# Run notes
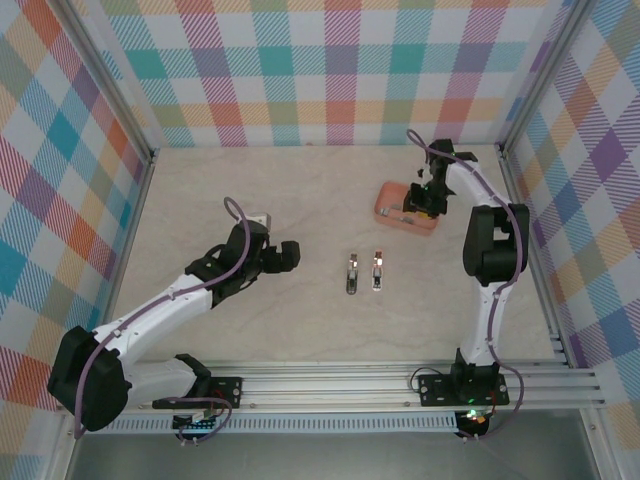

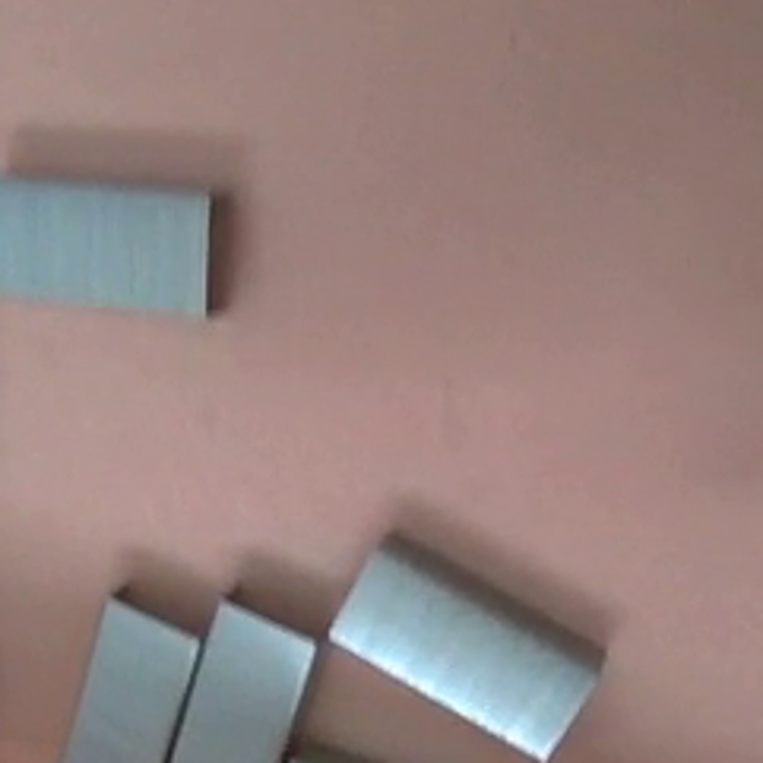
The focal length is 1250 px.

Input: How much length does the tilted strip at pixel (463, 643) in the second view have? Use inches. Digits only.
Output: 1.1
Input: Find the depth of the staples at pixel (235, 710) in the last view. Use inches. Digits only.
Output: 5.7
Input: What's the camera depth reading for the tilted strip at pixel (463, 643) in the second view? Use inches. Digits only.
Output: 5.2
